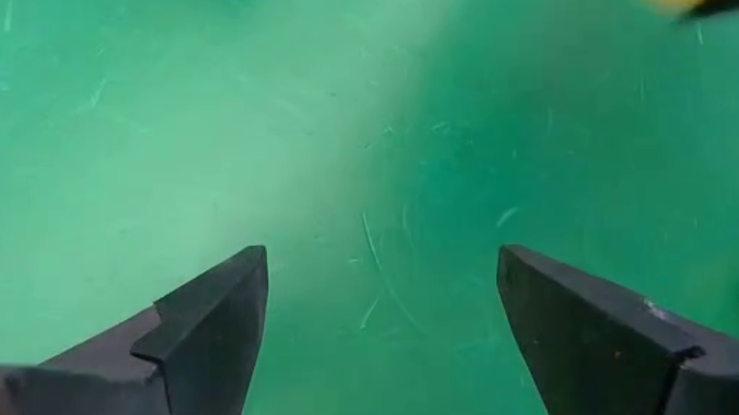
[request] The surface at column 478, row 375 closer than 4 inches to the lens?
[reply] no
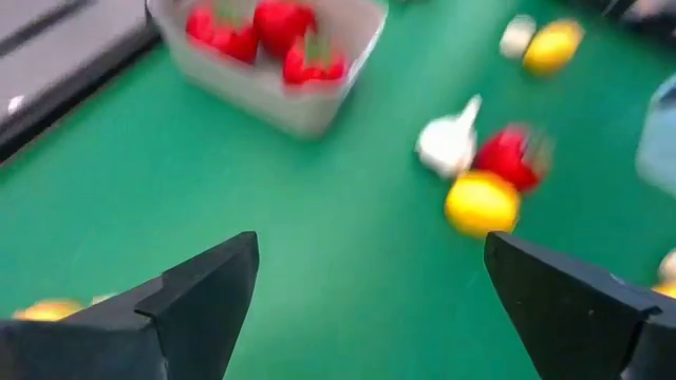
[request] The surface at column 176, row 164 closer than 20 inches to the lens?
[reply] yes
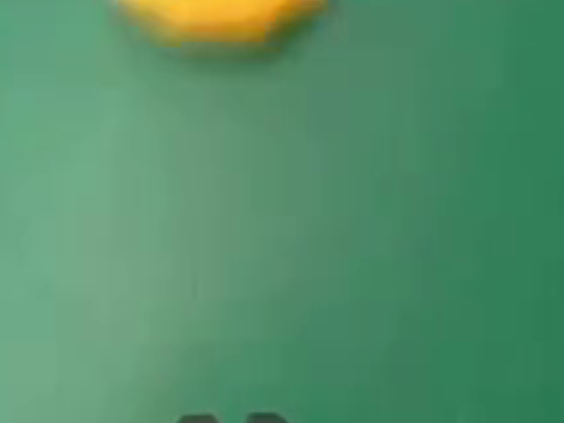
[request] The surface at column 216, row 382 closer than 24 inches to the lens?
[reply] yes
